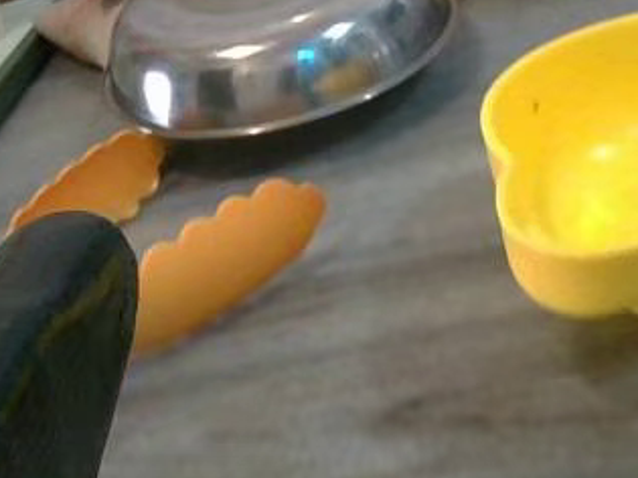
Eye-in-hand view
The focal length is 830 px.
<question>Checking: how far is the spot at (517, 466) from my camera right now (cm)?</question>
<answer>20 cm</answer>
<question>Based on this photo, what's the distance between the spot at (144, 416) and the spot at (442, 215) (cm)?</question>
<answer>12 cm</answer>
<question>Next: the spot at (442, 215) or the spot at (144, 416), which is closer to the camera?</question>
<answer>The spot at (144, 416)</answer>
<question>distance from the spot at (63, 464) to the spot at (517, 466) (cm)?</question>
<answer>14 cm</answer>
<question>Tell me the distance between the camera and the spot at (333, 240). Measure in cm.</question>
<answer>30 cm</answer>
<question>Quick one: depth of the spot at (73, 11) (cm)?</question>
<answer>53 cm</answer>
